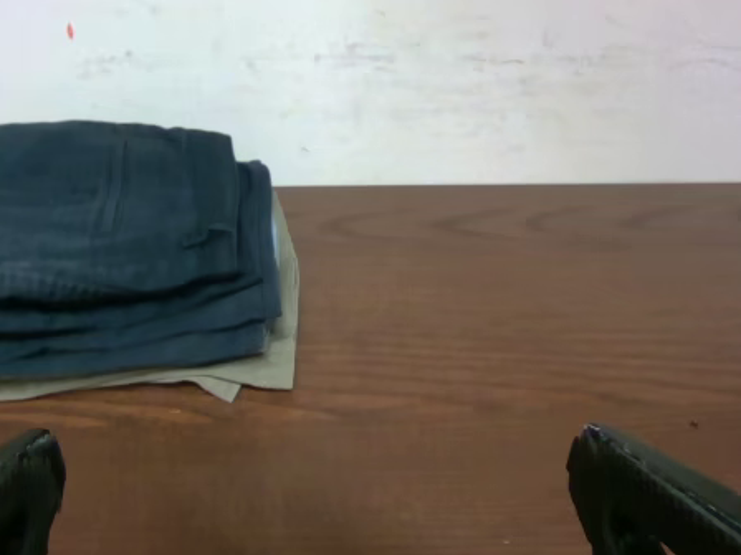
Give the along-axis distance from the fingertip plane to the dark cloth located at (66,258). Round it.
~23 cm
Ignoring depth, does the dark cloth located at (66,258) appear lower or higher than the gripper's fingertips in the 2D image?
Higher
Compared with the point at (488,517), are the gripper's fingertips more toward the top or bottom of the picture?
Top
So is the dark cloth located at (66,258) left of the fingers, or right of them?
Left
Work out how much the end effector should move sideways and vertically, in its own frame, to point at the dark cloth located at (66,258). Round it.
Left by 15 cm, then down by 7 cm
